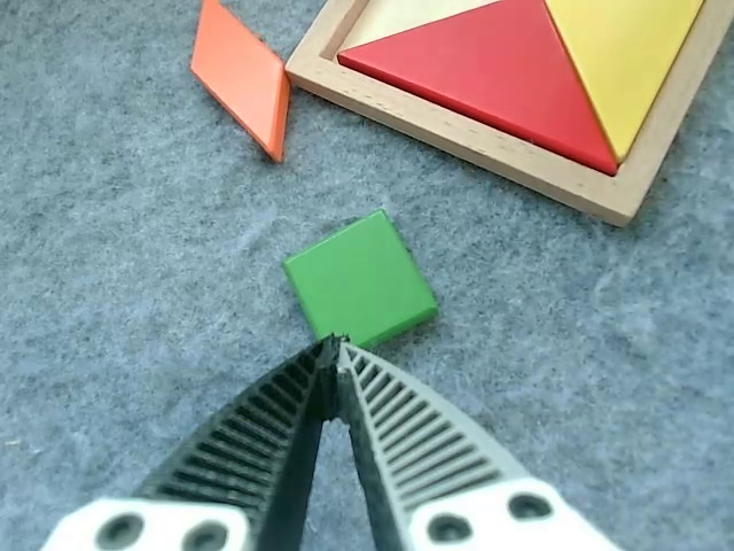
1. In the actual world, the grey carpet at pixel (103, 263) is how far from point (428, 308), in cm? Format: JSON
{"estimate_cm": 11.3}
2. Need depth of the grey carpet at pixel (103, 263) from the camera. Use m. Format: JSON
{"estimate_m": 0.178}
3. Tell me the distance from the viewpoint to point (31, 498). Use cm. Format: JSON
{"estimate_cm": 16.0}
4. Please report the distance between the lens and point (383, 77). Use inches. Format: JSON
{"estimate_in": 6.7}
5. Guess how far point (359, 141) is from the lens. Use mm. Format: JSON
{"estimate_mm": 174}
